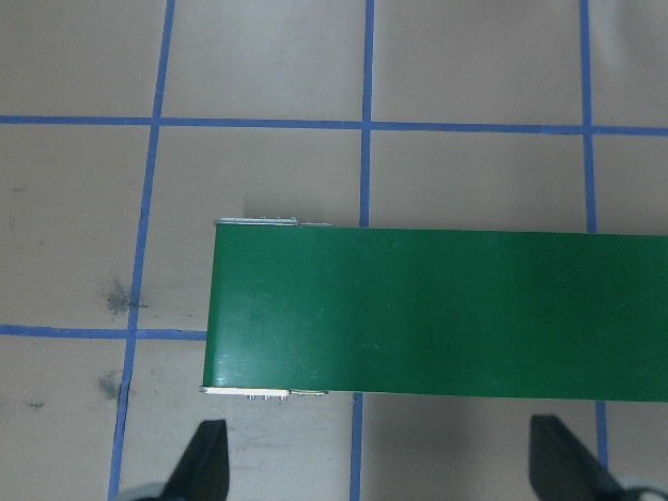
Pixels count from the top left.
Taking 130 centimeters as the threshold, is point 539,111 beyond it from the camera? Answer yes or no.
no
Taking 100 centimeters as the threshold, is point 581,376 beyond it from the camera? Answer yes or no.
no
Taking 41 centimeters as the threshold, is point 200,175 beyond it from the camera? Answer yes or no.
yes
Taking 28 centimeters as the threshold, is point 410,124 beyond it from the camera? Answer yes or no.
yes
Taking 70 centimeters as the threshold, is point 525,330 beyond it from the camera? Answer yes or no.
no
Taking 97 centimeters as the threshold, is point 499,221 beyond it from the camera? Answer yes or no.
no
